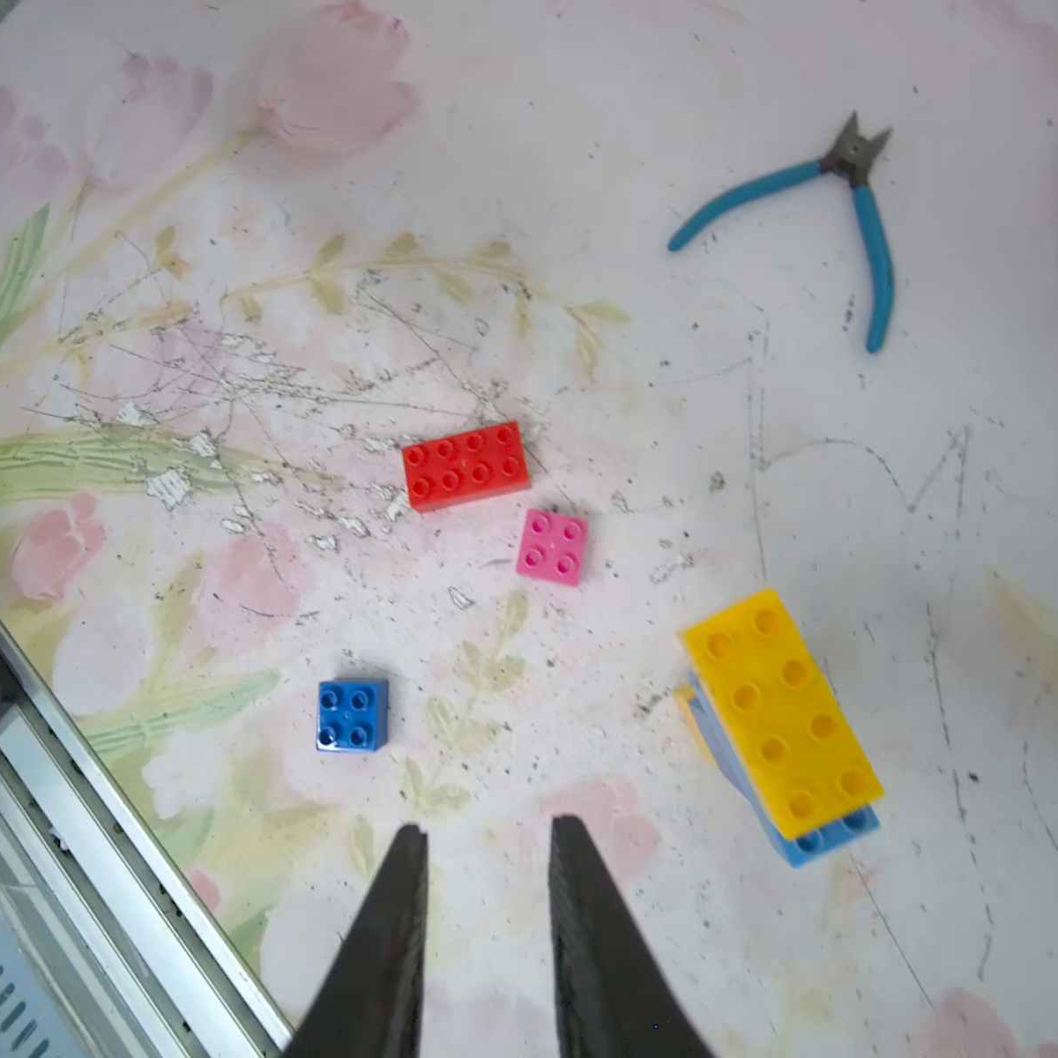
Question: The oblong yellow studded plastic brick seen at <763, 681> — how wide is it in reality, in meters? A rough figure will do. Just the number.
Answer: 0.03

